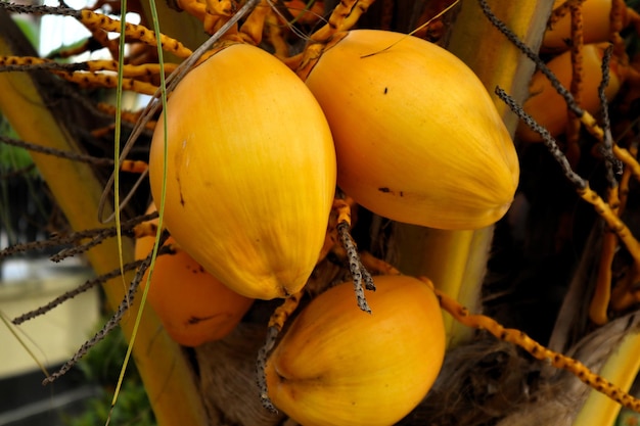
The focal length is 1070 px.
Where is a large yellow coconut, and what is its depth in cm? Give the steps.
Location: (245, 171)
Opposite edges: (227, 48), (266, 297)
Apparent size = √((266 - 227)² + (297 - 48)²) = 252 px
Actual size ≈ 20.5 cm
Distance = focal length · actual size / apparent size = 1070 · 20.5 / 252 = 87.0 cm
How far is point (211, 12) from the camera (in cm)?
97.5
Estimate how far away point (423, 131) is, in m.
0.898
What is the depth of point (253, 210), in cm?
85.7
